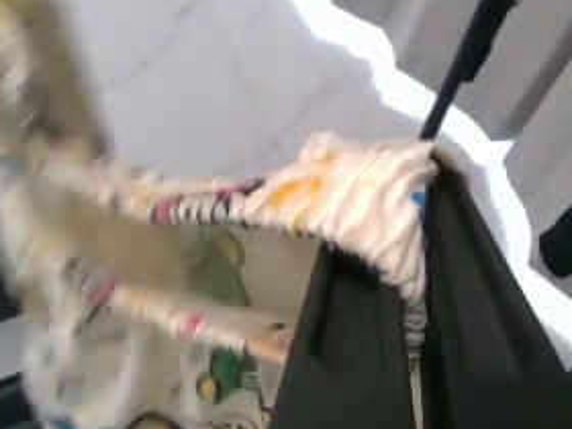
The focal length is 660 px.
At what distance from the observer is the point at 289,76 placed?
1.447 meters

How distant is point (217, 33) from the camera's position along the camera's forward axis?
148.7 centimetres

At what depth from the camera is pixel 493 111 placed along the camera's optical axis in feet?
4.412

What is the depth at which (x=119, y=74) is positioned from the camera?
138.0 cm

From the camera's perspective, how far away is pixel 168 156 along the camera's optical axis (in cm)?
128.7

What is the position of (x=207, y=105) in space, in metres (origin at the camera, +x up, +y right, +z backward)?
(0.227, -0.160, -1.369)

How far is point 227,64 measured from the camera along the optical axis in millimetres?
1441

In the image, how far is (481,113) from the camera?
4.506 feet

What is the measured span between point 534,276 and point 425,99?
1.552 ft

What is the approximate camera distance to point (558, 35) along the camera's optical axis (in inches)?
44.70

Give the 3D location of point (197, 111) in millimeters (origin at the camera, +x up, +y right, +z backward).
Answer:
(212, -179, -1357)

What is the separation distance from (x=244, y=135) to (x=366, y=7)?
483 millimetres

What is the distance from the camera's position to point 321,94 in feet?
4.689

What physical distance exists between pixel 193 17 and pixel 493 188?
771 mm

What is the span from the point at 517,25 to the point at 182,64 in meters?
0.695

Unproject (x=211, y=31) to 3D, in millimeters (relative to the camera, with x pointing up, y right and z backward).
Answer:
(414, -166, -1487)
